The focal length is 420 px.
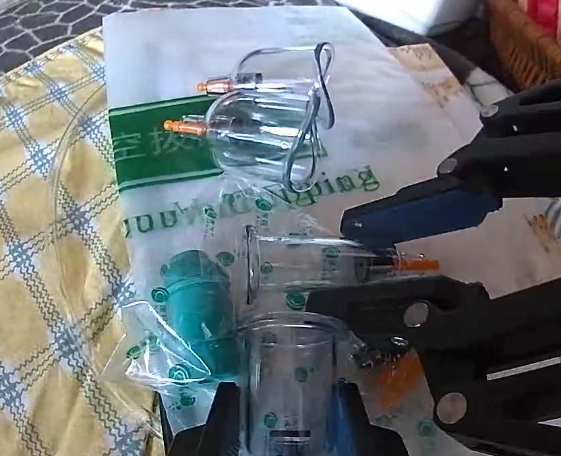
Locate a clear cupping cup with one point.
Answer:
[290, 361]

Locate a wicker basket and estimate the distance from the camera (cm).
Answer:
[526, 40], 22.3 cm

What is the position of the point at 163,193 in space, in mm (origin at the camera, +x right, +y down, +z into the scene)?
(-46, -14, 161)

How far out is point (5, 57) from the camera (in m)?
0.233

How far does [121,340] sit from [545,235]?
0.190 metres

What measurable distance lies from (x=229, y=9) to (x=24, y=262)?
20.1 cm

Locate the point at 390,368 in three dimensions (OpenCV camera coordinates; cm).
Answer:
(3.4, 4.3, 12.2)

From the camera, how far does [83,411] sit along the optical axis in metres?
0.116

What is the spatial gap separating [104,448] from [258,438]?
52mm

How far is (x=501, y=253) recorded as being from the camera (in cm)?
16.2

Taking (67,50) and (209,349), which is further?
(67,50)

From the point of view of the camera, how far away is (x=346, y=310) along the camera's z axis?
11.4 centimetres

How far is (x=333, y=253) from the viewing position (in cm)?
14.5

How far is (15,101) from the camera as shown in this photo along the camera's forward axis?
0.201 metres

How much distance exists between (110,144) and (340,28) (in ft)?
0.546

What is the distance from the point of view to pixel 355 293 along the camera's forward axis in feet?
0.373

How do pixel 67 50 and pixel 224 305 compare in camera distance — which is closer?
pixel 224 305

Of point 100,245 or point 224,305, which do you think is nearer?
point 224,305

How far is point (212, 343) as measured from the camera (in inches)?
4.48
